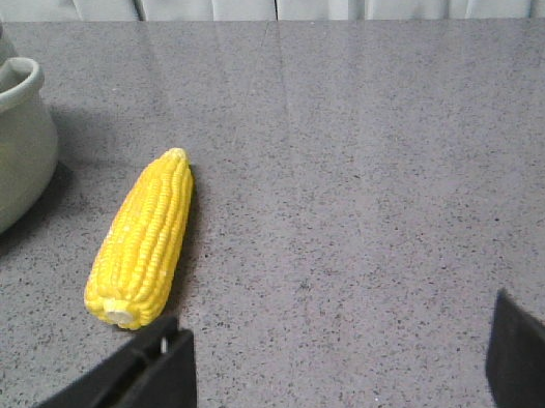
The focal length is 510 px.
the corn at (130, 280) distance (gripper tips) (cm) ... 24
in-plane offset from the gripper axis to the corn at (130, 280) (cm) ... 13 left, 8 down
